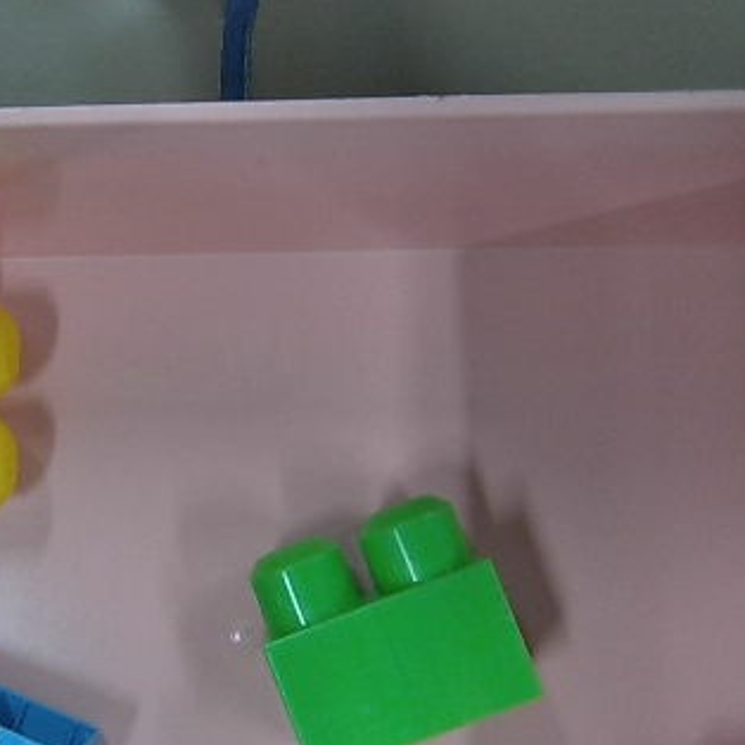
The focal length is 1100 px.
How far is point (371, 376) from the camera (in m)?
0.314
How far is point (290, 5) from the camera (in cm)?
31.9
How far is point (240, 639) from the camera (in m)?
0.316
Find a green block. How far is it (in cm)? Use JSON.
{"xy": [376, 675], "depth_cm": 28.2}
